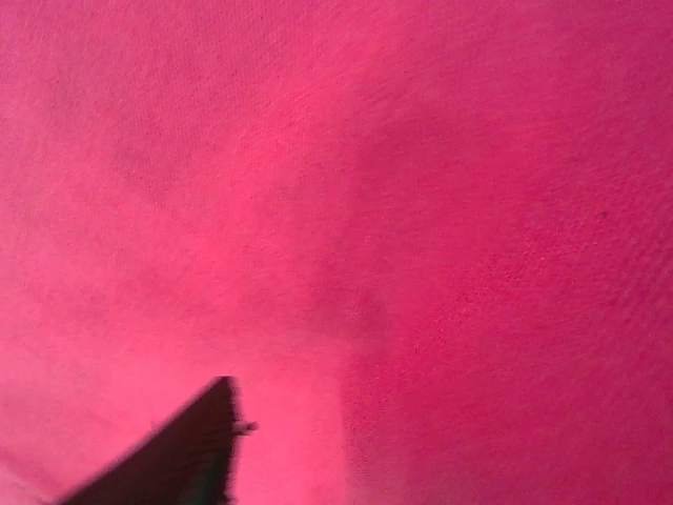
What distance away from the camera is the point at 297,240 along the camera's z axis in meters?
0.129

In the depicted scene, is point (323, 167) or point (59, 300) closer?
point (323, 167)

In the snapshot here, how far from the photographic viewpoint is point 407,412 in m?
0.147

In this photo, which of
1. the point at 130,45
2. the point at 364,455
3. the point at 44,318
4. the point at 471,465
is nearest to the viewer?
the point at 364,455

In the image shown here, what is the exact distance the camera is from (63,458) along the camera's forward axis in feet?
0.780

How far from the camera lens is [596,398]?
12.3 centimetres

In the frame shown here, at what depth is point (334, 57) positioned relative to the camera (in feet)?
0.336

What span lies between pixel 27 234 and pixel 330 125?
132mm

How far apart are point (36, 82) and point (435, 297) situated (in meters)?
0.141

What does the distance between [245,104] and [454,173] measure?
0.060 metres

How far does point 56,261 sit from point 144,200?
0.058m

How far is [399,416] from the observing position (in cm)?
14.9

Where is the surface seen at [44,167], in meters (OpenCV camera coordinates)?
(-0.102, -0.031, 0.143)

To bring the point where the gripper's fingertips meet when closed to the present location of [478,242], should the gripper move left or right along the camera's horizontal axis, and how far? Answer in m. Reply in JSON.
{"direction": "right", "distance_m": 0.038}

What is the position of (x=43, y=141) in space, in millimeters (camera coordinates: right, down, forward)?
(-99, -39, 138)

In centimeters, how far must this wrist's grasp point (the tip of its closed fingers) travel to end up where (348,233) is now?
4.9

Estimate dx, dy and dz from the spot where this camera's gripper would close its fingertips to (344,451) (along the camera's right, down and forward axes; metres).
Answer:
(0.002, 0.045, 0.068)

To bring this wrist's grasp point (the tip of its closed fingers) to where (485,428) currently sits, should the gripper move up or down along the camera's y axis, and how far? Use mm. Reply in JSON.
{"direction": "down", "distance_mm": 26}

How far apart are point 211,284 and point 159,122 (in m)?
0.056

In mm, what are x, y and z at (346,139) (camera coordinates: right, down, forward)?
(3, -31, 111)

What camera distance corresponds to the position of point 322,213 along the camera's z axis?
0.403ft

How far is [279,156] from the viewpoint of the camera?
118 millimetres

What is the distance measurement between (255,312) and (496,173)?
0.092m

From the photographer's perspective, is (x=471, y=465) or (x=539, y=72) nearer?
(x=539, y=72)

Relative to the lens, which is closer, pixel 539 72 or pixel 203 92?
pixel 539 72

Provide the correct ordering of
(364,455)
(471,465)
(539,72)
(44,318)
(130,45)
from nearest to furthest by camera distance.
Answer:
(364,455)
(539,72)
(130,45)
(471,465)
(44,318)

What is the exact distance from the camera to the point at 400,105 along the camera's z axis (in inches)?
4.07
